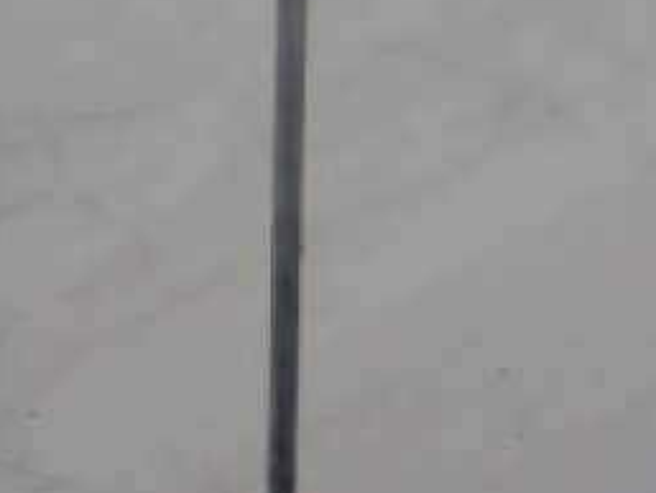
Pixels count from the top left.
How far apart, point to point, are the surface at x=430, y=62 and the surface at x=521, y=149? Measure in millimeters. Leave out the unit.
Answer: 15
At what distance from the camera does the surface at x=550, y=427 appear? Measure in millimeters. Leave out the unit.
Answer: 157
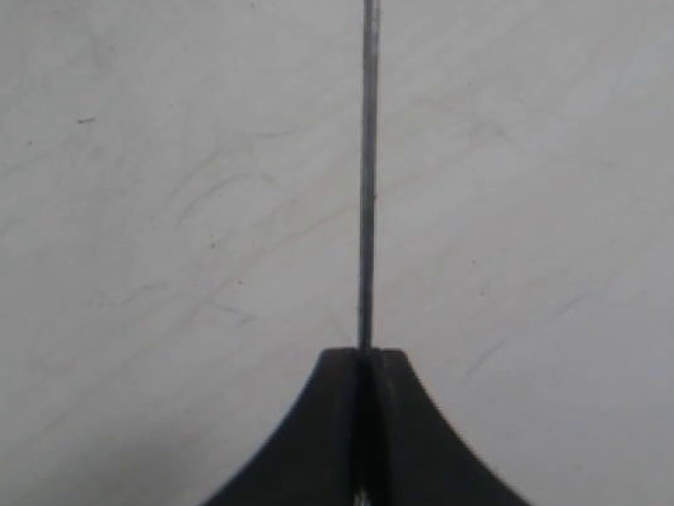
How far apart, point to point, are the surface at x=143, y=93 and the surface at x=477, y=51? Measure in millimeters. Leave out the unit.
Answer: 83
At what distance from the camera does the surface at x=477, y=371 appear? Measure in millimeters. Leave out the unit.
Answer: 162
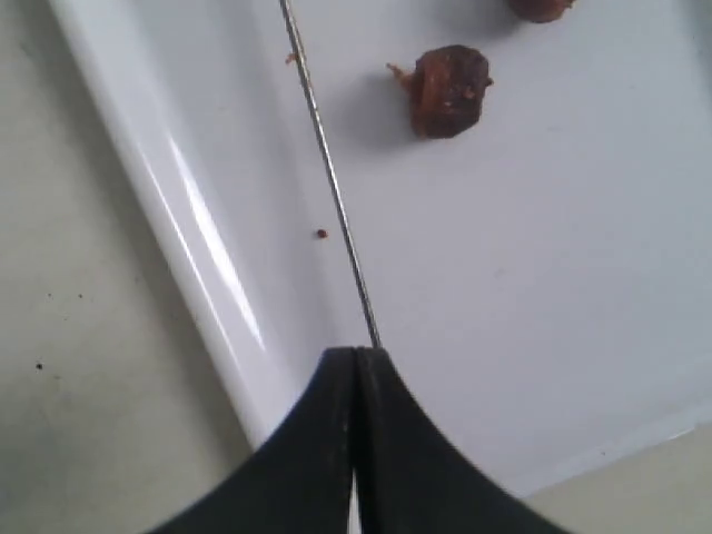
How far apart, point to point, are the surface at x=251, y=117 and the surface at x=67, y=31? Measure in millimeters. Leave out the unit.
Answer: 58
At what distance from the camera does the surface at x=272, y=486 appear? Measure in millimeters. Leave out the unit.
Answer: 67
